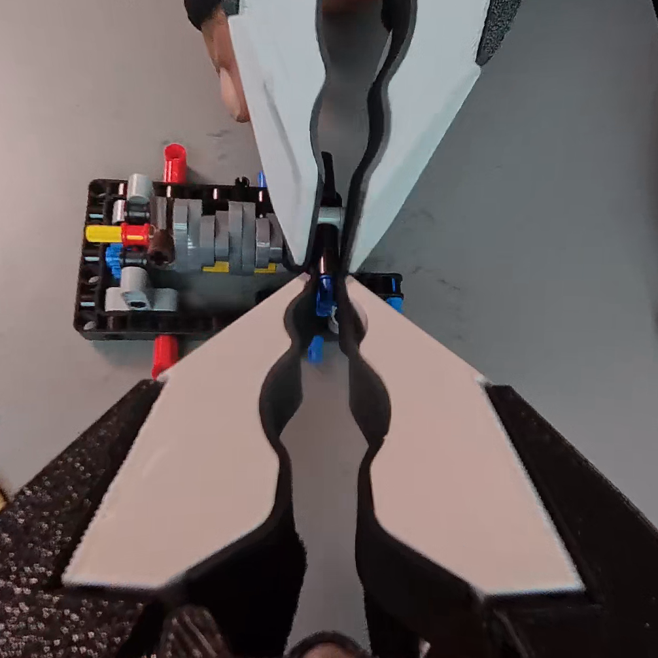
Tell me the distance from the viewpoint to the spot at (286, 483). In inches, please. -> It's 3.0 in away.
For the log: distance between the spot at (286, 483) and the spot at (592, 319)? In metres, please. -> Looks like 0.165 m.
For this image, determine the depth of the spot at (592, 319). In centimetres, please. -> The spot at (592, 319) sits about 20.1 cm away.
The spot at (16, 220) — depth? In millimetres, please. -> It's about 185 mm away.
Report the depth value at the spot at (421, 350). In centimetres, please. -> Looks like 10.5 cm.
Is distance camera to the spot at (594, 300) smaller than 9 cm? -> no
